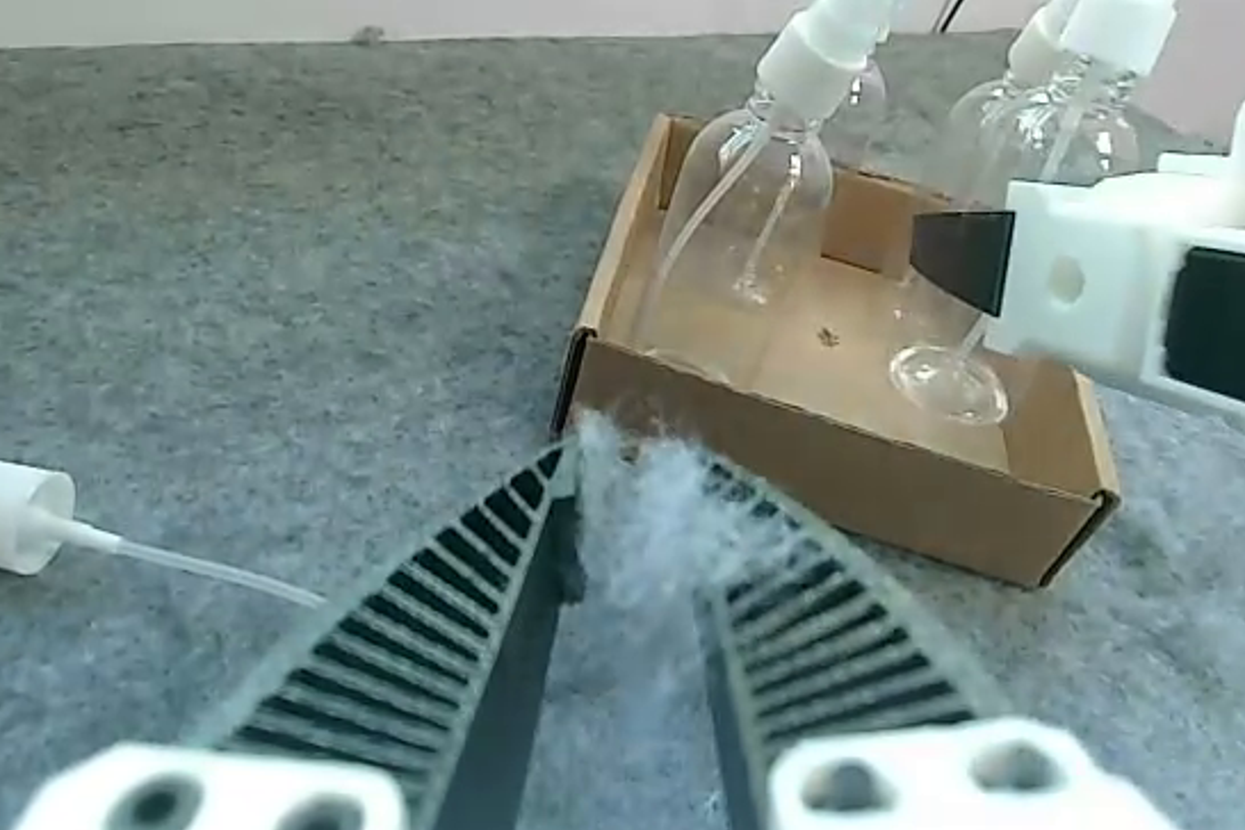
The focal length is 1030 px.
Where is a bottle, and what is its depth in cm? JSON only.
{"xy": [753, 183], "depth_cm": 27.4}
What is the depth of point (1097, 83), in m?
0.268
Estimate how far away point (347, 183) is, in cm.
38.5
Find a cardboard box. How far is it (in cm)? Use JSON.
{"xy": [988, 500], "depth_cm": 28.1}
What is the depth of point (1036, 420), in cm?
33.3
